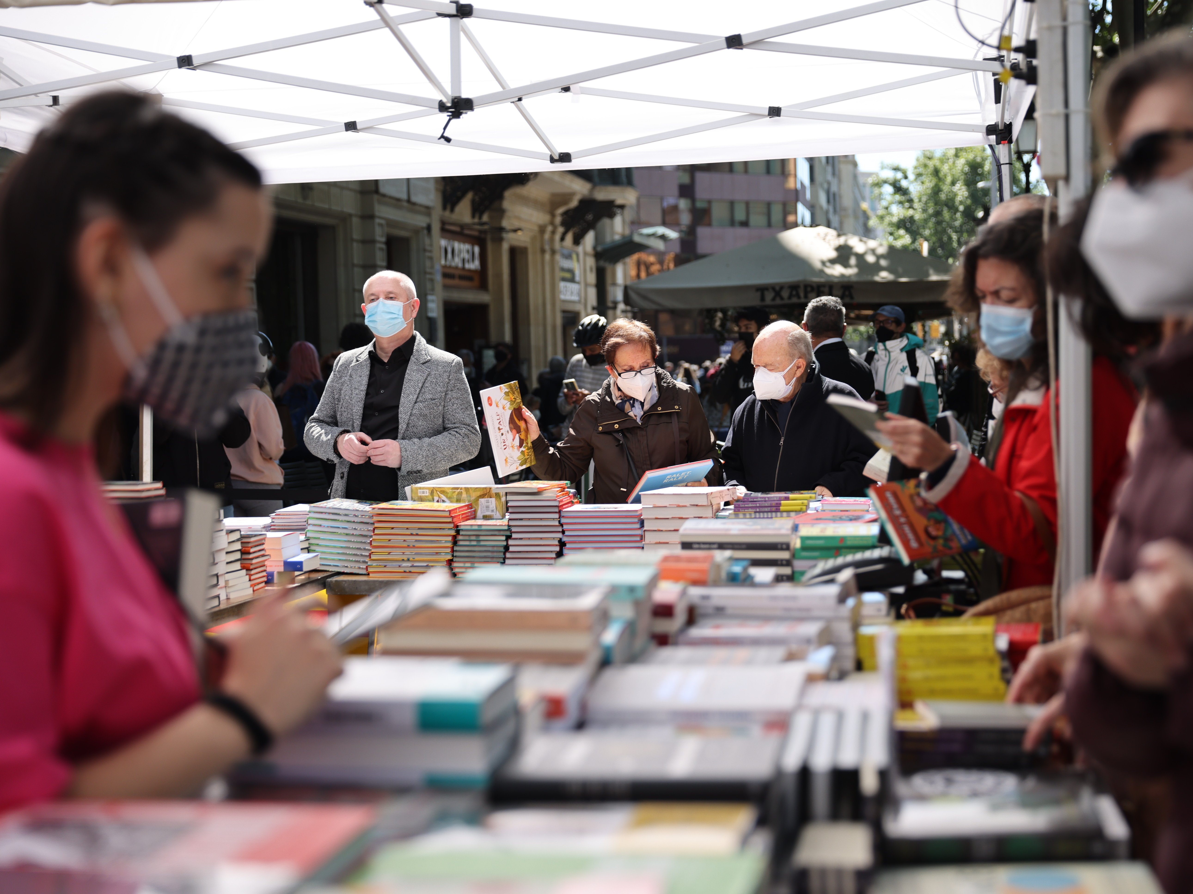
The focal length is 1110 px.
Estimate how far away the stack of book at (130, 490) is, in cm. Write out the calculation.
Opposite edges: (103, 491), (166, 491)
Actual size ≈ 19.0 cm
Size in pixels = 166 − 103 = 63 px
Distance from the camera = focal length × actual size / size in pixels = 1110 × 19.0 / 63 = 334.8 cm
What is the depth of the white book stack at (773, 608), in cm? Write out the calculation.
Opposite edges: (693, 627), (858, 623)
Actual size ≈ 36.1 cm
Size in pixels = √((858 − 693)² + (627 − 623)²) = 165 px
Distance from the camera = focal length × actual size / size in pixels = 1110 × 36.1 / 165 = 242.9 cm
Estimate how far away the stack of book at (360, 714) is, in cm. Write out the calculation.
Opposite edges: (243, 765), (493, 772)
Actual size ≈ 31.3 cm
Size in pixels = √((493 − 243)² + (772 − 765)²) = 250 px
Distance from the camera = focal length × actual size / size in pixels = 1110 × 31.3 / 250 = 139.0 cm
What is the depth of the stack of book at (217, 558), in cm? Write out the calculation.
Opposite edges: (218, 518), (215, 607)
Actual size ≈ 30.4 cm
Size in pixels = √((218 − 215)² + (607 − 518)²) = 89 px
Distance from the camera = focal length × actual size / size in pixels = 1110 × 30.4 / 89 = 379.1 cm
